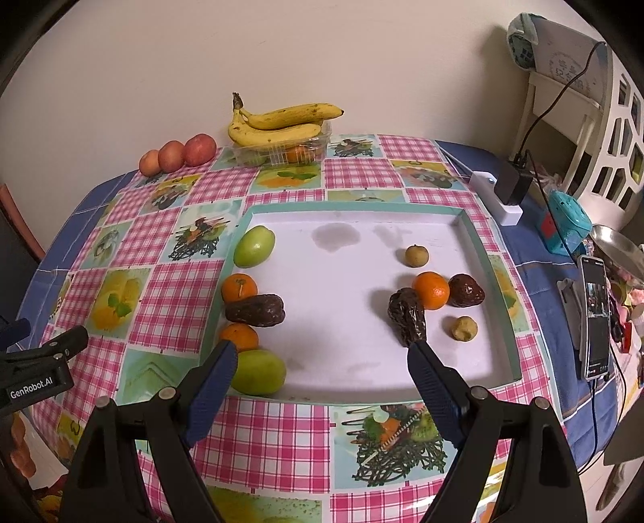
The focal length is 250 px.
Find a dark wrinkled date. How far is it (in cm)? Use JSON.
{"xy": [255, 310], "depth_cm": 21.1}
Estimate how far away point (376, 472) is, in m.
0.146
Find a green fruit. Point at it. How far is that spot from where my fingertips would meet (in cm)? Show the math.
Where the fingertips would meet: pixel (322, 344), depth ≈ 12.9 cm
Green fruit: pixel (253, 246), depth ≈ 25.5 cm
Forward = object depth - fingertip depth = 25.5 - 12.9 = 12.6 cm
Right of the fingertips ≈ -7.2 cm
Down from the fingertips ≈ -6.8 cm
Distance = sqrt(forward^2 + right^2 + down^2) = sqrt(12.6^2 + (-7.2)^2 + (-6.8)^2) = 16.0 cm
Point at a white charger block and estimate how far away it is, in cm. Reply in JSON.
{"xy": [494, 200], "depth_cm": 31.1}
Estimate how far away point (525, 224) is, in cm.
30.4
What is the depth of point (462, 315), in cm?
22.4
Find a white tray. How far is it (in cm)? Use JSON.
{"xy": [362, 225], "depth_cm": 30.7}
